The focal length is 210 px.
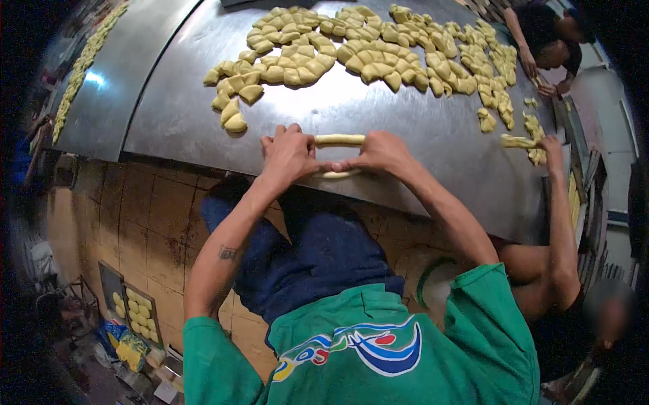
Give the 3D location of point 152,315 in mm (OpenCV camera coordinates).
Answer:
(-1440, 860, 1069)

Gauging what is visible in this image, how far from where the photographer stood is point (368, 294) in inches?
15.26

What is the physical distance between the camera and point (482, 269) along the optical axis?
0.759ft

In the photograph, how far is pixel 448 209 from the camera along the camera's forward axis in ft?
0.951

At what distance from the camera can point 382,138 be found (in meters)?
0.336

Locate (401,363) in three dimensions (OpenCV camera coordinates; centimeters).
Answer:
(9.2, 19.1, 19.5)

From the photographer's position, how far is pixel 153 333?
1072 millimetres

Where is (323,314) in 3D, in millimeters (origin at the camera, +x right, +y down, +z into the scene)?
(-9, 210, 383)

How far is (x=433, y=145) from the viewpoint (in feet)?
1.318

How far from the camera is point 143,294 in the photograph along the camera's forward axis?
1.038 meters

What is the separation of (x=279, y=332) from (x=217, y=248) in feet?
0.837

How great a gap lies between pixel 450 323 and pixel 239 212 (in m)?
0.340

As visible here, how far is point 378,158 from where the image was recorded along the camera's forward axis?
323 millimetres

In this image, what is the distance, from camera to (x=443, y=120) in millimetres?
405

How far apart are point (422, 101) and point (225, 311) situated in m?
1.589
